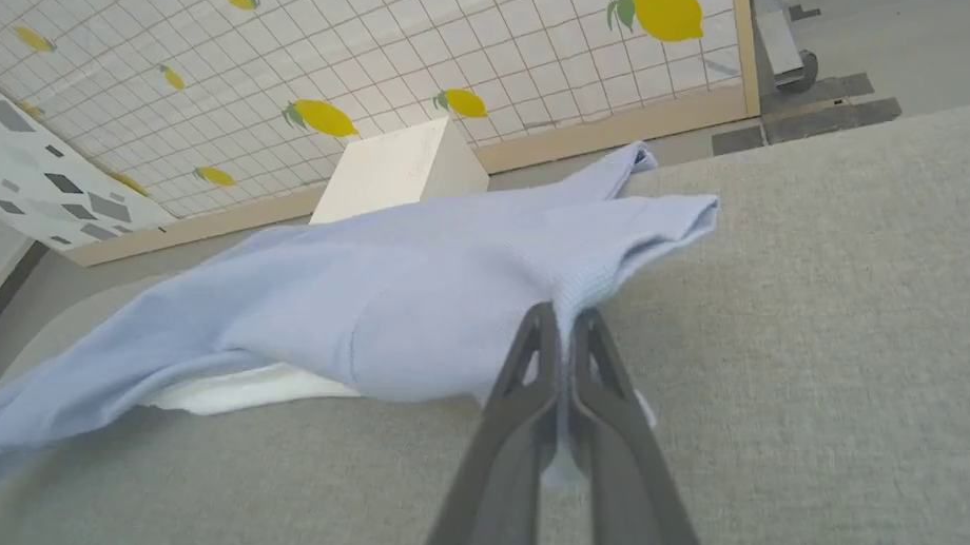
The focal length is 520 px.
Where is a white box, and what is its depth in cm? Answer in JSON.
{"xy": [407, 166], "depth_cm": 81.3}
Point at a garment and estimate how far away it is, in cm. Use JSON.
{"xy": [380, 297], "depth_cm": 20.4}
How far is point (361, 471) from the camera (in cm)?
24.1
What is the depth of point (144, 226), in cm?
122.2
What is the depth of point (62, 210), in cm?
119.8
